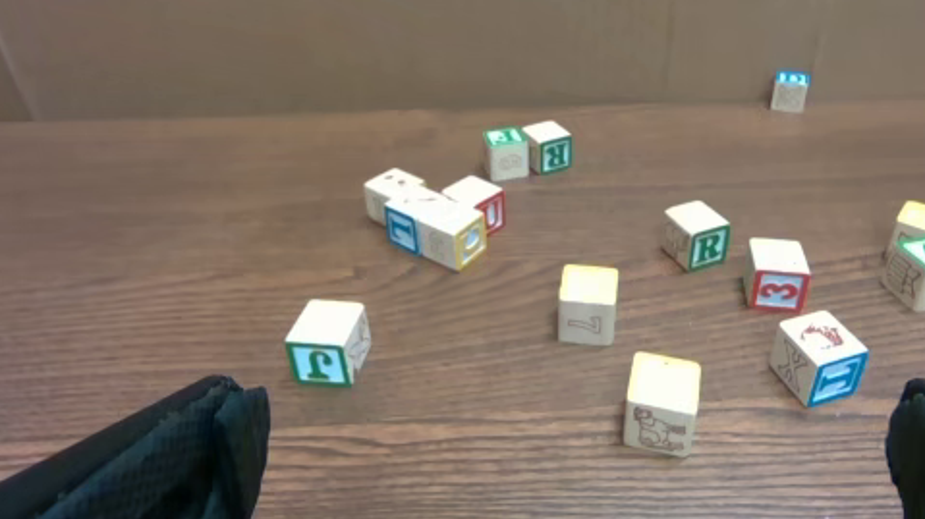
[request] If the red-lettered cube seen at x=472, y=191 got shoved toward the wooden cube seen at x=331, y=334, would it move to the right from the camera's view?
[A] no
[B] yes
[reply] [A]
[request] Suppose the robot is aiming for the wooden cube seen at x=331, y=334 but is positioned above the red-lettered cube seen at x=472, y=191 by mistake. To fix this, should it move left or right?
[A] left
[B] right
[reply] [A]
